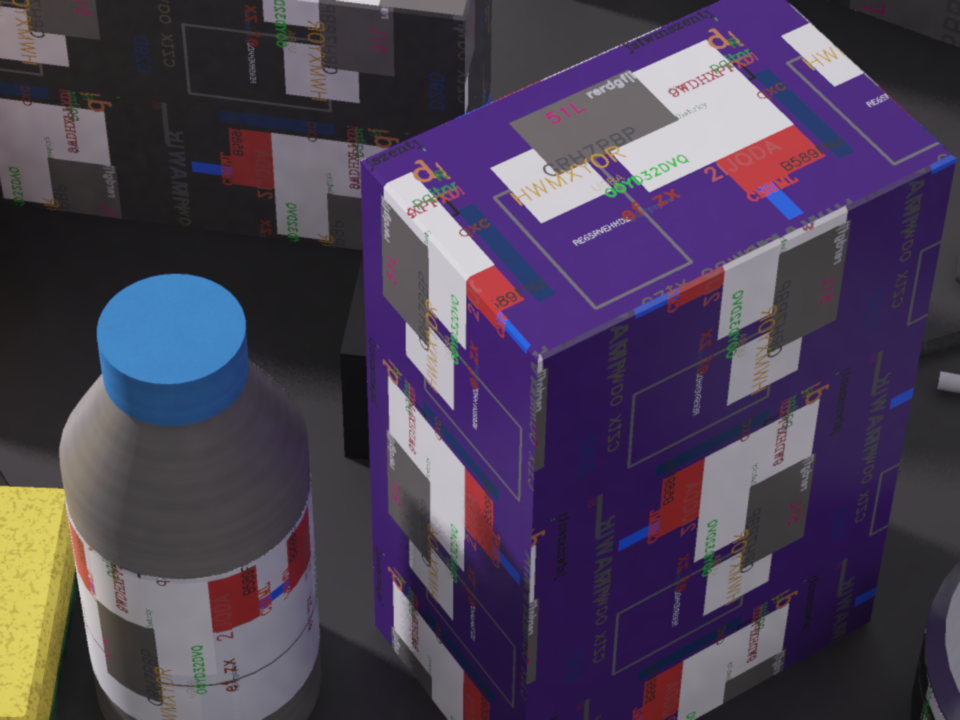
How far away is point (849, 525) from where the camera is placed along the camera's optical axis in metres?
0.64

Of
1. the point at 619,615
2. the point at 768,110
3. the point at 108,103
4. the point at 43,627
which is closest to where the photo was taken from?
the point at 768,110

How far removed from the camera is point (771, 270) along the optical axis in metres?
0.55

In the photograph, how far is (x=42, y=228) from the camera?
2.509ft

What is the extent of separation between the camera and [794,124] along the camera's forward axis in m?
0.57

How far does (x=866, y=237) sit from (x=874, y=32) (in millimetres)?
266

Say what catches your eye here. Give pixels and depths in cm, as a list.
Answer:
- box [644, 370]: 55.1 cm

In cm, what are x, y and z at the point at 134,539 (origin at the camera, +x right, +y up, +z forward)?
(-7.1, -3.7, 58.9)

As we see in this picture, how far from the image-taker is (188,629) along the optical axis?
2.002 feet

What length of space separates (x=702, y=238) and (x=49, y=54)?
239 millimetres

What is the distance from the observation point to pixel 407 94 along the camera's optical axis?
28.11 inches

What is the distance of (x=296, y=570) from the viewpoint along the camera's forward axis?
0.62 meters

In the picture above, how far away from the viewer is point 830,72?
0.58 metres

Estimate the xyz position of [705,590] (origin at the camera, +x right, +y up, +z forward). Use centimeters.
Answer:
(4.9, -5.0, 62.3)

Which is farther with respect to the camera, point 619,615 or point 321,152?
point 321,152

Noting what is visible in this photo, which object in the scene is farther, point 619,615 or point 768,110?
point 619,615

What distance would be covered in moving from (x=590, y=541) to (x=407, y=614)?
0.09 m

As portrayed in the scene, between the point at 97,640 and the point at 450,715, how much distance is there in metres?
0.08
